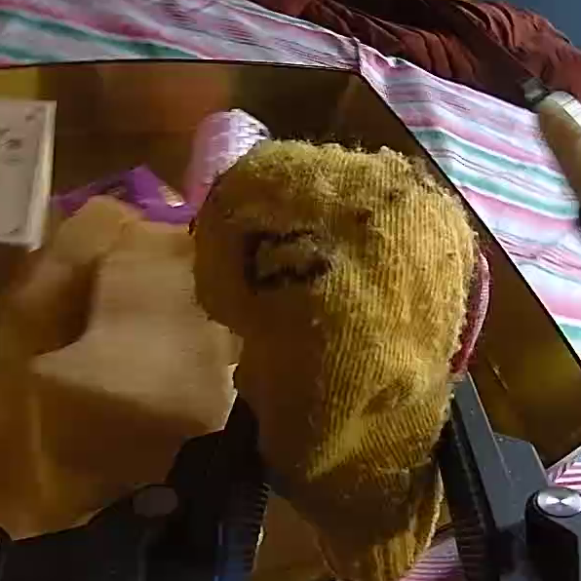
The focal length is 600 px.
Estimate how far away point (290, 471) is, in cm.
8.5
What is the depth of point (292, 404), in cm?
7.9
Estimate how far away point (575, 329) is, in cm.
38.3
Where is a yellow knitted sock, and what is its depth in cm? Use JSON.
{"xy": [332, 256], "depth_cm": 7.8}
